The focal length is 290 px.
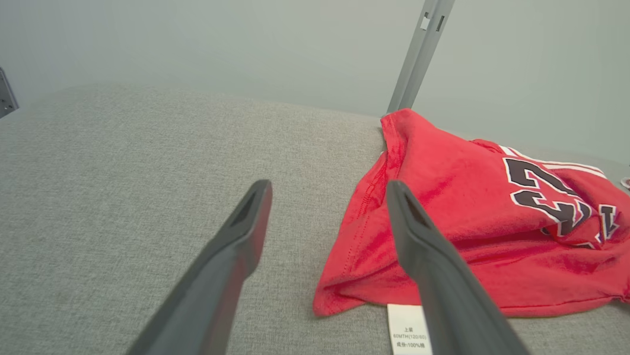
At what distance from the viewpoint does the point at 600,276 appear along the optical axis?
232 mm

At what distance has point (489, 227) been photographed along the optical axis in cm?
22.2

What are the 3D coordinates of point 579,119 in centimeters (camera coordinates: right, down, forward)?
(82.3, -18.2, 85.6)

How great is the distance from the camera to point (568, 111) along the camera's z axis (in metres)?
0.838

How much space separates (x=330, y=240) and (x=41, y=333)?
182 mm

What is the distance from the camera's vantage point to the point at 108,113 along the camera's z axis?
32.1 centimetres

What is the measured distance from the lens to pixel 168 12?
1.894ft

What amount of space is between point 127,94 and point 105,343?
1.014 ft

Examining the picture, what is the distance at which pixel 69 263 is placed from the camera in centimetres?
18.3

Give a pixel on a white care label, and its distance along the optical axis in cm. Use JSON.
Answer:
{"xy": [409, 330], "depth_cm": 18.8}

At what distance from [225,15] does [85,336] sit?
24.30 inches

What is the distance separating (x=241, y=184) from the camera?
0.857 feet

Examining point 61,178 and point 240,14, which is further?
point 240,14

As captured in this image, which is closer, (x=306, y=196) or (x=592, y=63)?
(x=306, y=196)

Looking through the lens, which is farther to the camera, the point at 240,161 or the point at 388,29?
the point at 388,29

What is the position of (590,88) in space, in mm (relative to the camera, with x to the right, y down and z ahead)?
(798, -259, 790)

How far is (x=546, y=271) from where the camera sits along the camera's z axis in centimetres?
22.3

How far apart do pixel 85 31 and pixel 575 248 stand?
854 millimetres
